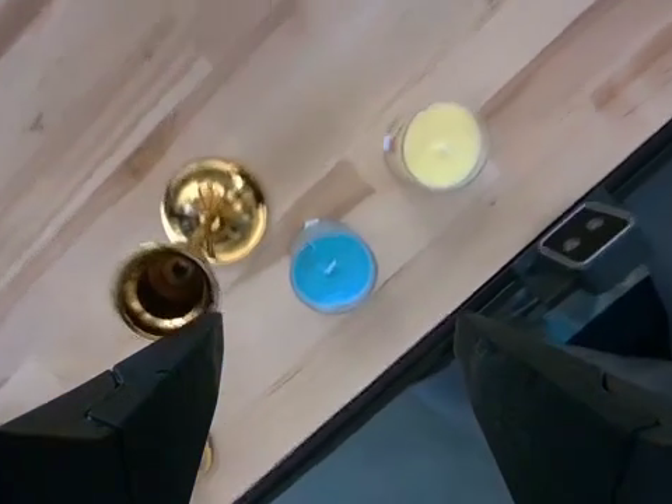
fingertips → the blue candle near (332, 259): 16.2 cm
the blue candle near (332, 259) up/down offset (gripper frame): down by 3.9 cm
